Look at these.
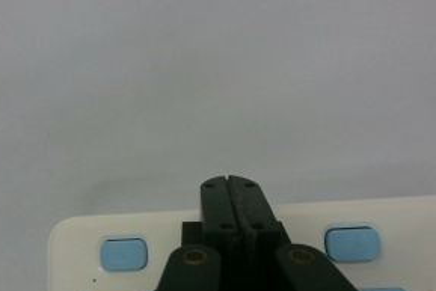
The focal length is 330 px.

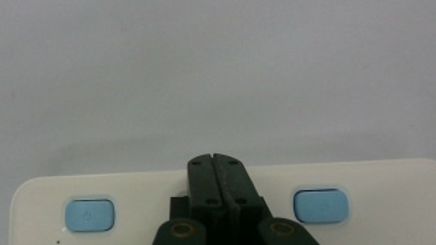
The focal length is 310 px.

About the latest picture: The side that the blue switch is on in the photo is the right.
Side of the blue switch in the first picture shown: left.
